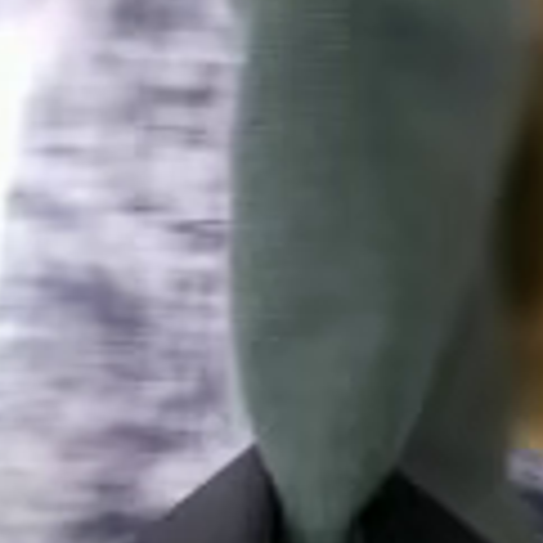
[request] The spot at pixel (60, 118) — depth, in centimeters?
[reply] 58.4 cm
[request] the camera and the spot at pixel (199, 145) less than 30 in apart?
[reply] yes
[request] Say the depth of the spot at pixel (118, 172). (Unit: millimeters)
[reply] 565 mm
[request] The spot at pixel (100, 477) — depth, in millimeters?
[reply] 611 mm
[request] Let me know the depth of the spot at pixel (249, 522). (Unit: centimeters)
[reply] 12.6 cm
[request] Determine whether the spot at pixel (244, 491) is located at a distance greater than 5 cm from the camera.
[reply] yes
